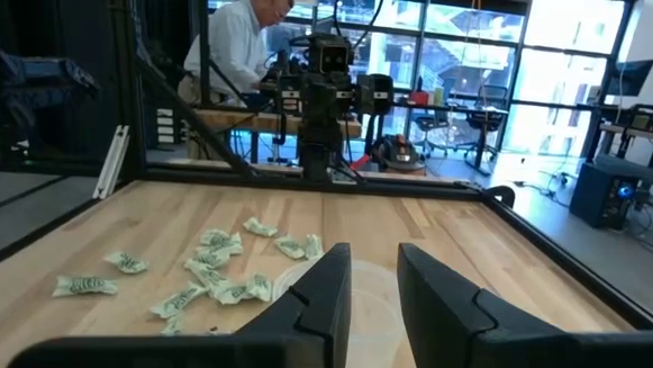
Q1. Give the distance from the end effector fingertips to the green-and-white sachet at (73,286).
(A) 71 centimetres (B) 13 centimetres (C) 40 centimetres (D) 23 centimetres
A1. (C) 40 centimetres

